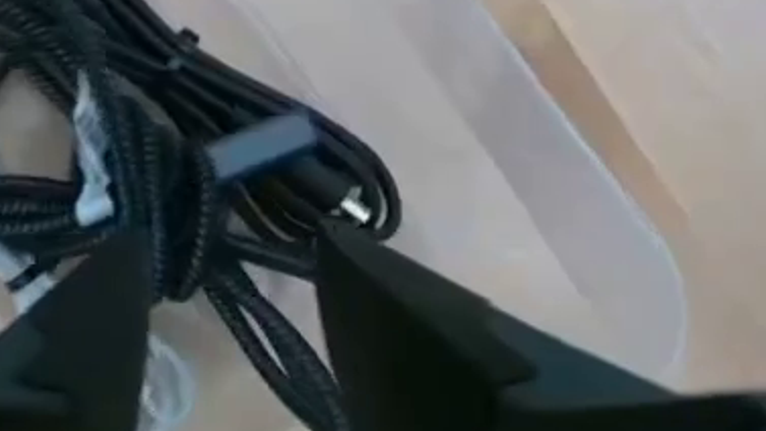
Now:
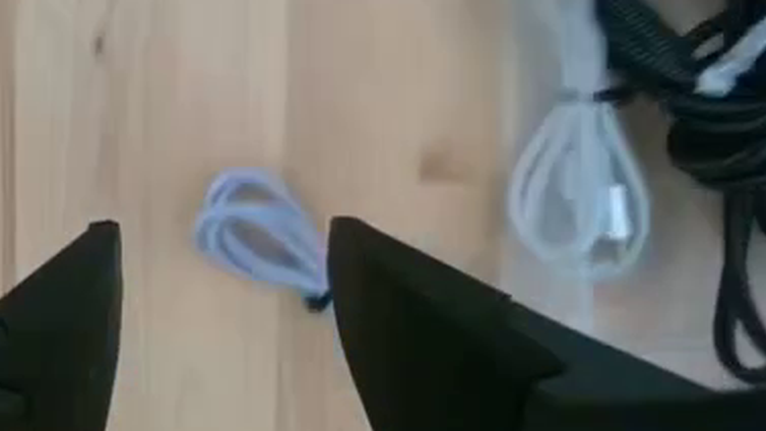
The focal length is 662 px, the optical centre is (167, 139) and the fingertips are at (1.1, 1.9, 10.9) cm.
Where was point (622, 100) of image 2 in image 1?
[49, 269]
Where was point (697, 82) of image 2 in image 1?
[76, 218]
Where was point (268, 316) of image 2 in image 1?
out of view
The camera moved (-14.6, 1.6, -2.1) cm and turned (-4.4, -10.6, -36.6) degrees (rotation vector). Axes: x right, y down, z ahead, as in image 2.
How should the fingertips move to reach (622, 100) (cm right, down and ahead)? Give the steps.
In image 1: (49, 269)
Lens distortion: small
Without the rotation = (49, 269) rotated by (4.4, 10.6, 36.6) degrees = (128, 162)
Disparity in x = 128 - 622 = -494 px
Pixels from centre = 128 - 167 = -39 px
Depth = (focal length * move right - pixels from centre * move ahead) / disparity = (662 * (-14.6) - (-39) * (-2.1)) / (-494) = (-9665.2 - 81.9) / (-494) = -9747.1 / (-494) = 19.7 cm
Right of the camera ~ 13.7 cm
Down from the camera ~ -1.2 cm
From the fingertips = (right, down, depth) - fingertips = (13.7, -1.2, 19.7) - (1.1, 1.9, 10.9) = (12.6, -3.1, 8.8) cm
Between the fingers? no
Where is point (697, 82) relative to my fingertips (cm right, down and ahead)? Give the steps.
In image 1: (76, 218)
Lens distortion: small
Without the rotation = (76, 218) rotated by (4.4, 10.6, 36.6) degrees = (178, 138)
Disparity in x = 178 - 697 = -519 px
Pixels from centre = 178 - 167 = 11 px
Depth = (focal length * move right - pixels from centre * move ahead) / disparity = (662 * (-14.6) - 11 * (-2.1)) / (-519) = (-9665.2 - (-23.1)) / (-519) = -9642.1 / (-519) = 18.6 cm
Right of the camera ~ 15.1 cm
Down from the camera ~ -1.6 cm
From the fingertips = (right, down, depth) - fingertips = (15.1, -1.6, 18.6) - (1.1, 1.9, 10.9) = (14.0, -3.5, 7.7) cm
Between the fingers? no
